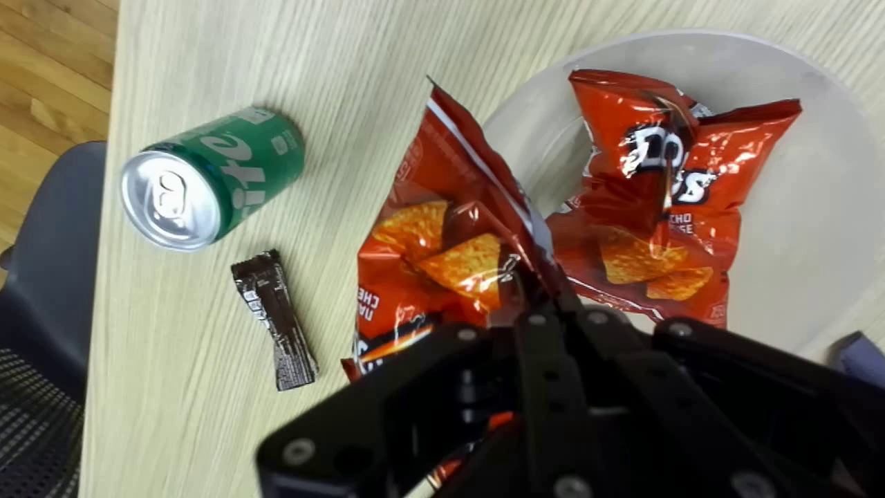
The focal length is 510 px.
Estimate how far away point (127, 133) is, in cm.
36.9
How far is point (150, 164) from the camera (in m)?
0.25
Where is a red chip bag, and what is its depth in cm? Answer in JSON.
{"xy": [646, 229], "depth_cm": 26.2}
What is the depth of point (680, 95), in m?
0.27
